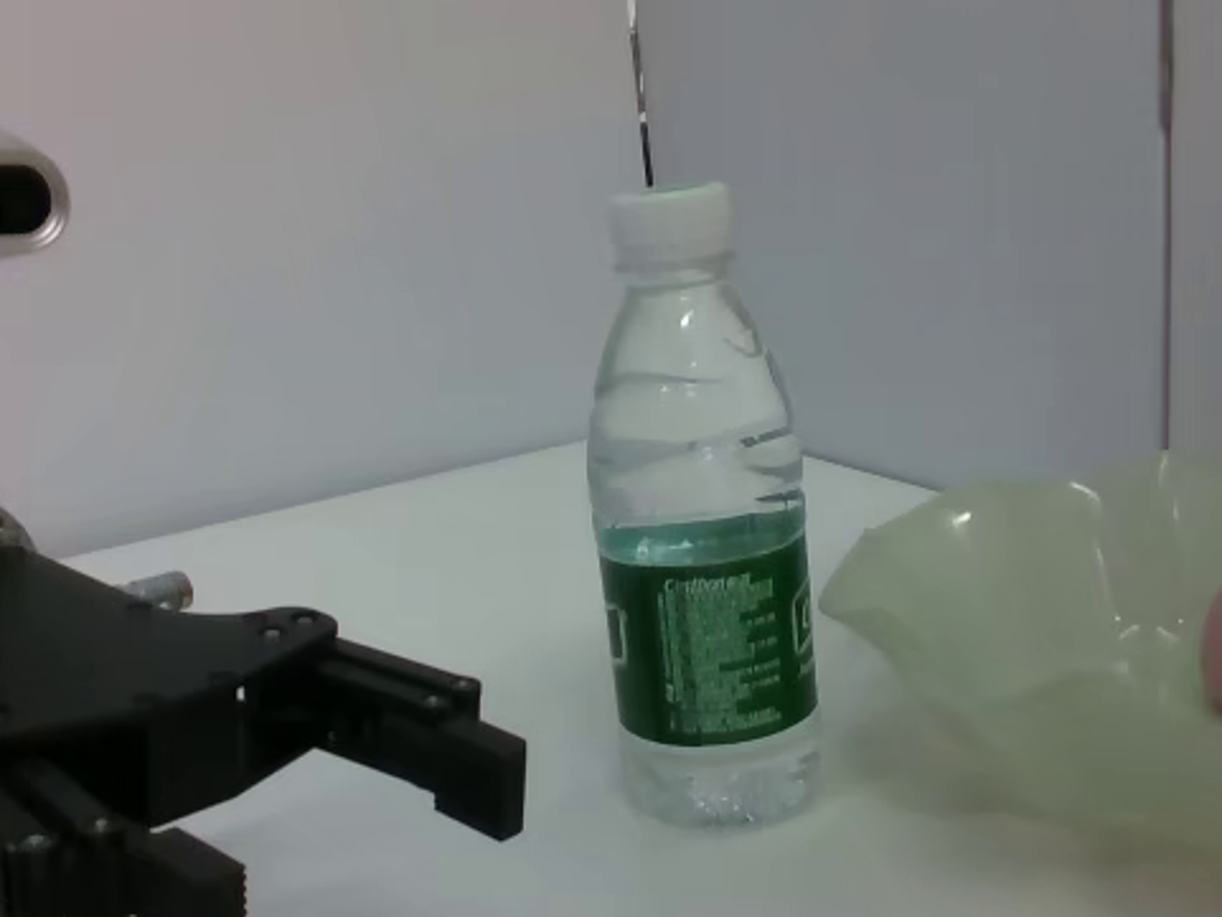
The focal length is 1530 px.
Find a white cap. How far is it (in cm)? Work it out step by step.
Pixel: (677, 227)
Edge pixels: (614, 233), (730, 220)
Size in the image = √((730 − 614)² + (233 − 220)²) = 117 px
True size ≈ 3.0 cm
Depth = focal length × true size / size in the image = 1530 × 3.0 / 117 = 39.2 cm
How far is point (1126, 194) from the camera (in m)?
0.593
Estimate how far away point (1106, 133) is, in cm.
59.5
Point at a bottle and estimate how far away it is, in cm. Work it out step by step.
Pixel: (692, 445)
Edge pixels: (677, 191), (719, 825)
Size in the image = √((719 − 677)² + (825 − 191)²) = 635 px
True size ≈ 17.6 cm
Depth = focal length × true size / size in the image = 1530 × 17.6 / 635 = 42.4 cm
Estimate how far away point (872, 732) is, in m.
0.497
